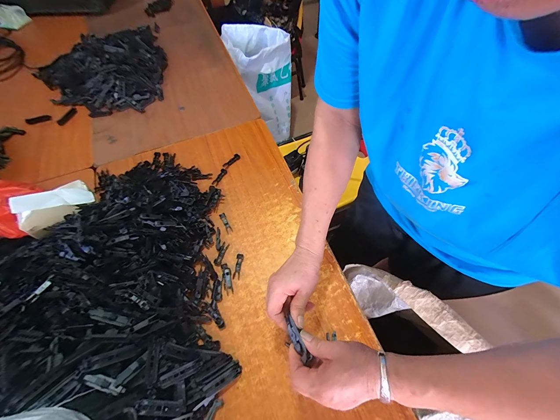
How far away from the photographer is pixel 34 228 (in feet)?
1.71

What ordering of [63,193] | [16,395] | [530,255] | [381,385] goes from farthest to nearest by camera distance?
1. [63,193]
2. [16,395]
3. [381,385]
4. [530,255]

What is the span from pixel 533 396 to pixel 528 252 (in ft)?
0.41

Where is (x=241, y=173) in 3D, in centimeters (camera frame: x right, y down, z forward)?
(-10.4, -9.9, 66.3)

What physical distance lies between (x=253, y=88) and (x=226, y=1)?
0.92 meters

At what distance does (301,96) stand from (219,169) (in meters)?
1.26

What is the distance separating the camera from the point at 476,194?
231 mm

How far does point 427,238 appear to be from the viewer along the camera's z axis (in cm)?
47.5

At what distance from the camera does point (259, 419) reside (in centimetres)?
42.0

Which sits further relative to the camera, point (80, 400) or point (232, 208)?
point (232, 208)

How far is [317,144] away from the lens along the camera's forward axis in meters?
0.39

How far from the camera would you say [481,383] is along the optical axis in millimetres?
234

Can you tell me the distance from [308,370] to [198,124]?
28.01 inches

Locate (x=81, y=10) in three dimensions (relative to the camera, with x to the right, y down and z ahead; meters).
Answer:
(-0.858, -0.862, 1.056)

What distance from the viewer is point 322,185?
0.38 metres

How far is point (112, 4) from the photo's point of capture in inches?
47.67

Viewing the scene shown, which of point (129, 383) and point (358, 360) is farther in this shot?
point (129, 383)

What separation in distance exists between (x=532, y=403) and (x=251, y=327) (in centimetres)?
39.5

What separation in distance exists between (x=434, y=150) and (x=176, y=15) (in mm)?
1368

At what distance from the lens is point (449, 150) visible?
212mm

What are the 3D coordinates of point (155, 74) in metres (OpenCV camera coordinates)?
(-0.436, -0.473, 0.856)

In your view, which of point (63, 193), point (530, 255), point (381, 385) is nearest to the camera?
point (530, 255)

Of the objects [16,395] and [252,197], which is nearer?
[16,395]
